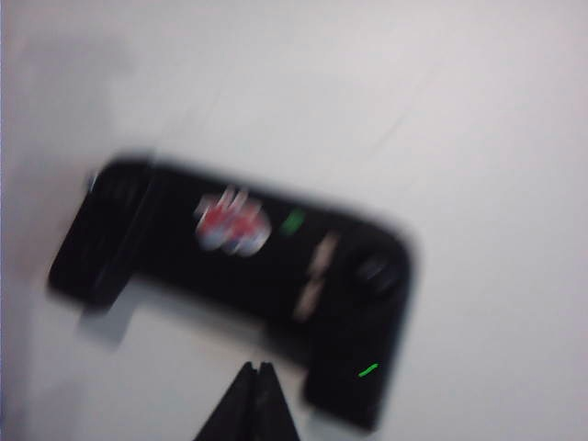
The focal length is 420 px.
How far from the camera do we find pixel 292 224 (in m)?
0.237

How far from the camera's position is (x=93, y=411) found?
28.4cm

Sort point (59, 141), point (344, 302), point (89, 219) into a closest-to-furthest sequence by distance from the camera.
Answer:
point (344, 302)
point (89, 219)
point (59, 141)

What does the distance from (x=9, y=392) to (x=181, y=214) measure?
197 mm

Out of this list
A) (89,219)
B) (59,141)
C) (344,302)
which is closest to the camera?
(344,302)

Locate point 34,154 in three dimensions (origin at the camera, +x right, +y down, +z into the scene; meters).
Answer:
(-0.214, -0.052, 0.339)

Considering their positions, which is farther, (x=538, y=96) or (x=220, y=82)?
(x=220, y=82)

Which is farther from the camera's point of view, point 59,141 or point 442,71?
point 59,141

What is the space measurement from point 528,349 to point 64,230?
1.042ft

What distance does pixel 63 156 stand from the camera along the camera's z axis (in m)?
0.330

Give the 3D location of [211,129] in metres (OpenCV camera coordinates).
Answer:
(-0.062, -0.064, 0.297)

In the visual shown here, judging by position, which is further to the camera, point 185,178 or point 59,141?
point 59,141

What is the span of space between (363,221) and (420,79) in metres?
0.105

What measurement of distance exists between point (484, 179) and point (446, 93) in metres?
0.059

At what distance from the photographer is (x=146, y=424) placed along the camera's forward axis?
271 millimetres

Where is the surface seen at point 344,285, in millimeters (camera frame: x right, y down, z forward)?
(24, 35, 219)

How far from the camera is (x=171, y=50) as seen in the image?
1.050 ft

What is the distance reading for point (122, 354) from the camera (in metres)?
0.284

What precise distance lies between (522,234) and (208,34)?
25.4 cm

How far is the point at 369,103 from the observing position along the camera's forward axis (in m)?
0.269

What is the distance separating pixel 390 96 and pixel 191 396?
0.747 feet

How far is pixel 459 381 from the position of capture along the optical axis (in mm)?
225

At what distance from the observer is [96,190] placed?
265 millimetres
